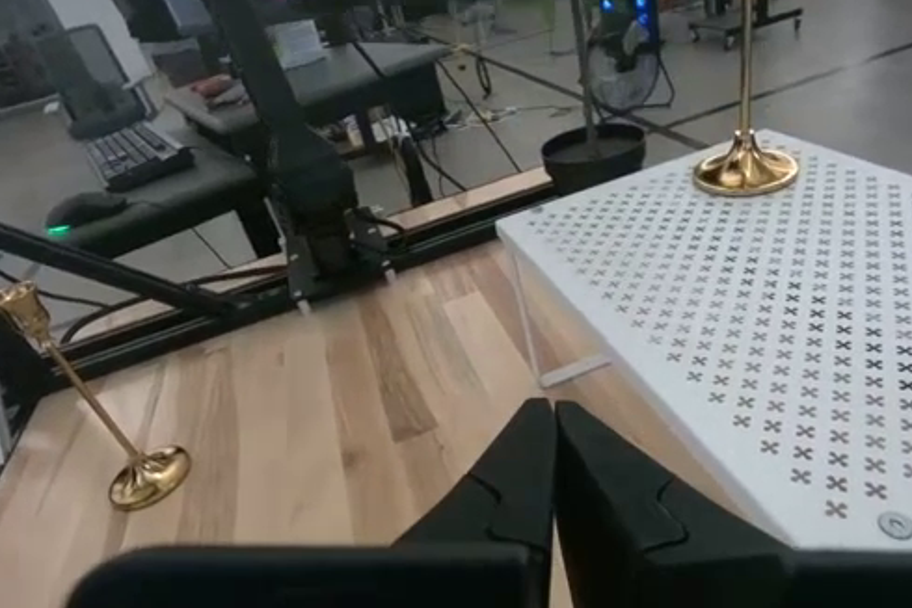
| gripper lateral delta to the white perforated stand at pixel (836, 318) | Right 14.5 cm. |
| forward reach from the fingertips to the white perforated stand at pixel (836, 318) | 16.4 cm. |
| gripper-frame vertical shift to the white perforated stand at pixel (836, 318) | Down 4.0 cm. |
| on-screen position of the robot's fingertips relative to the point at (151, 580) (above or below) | Above. |
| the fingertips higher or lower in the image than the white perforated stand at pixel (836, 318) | Lower. |
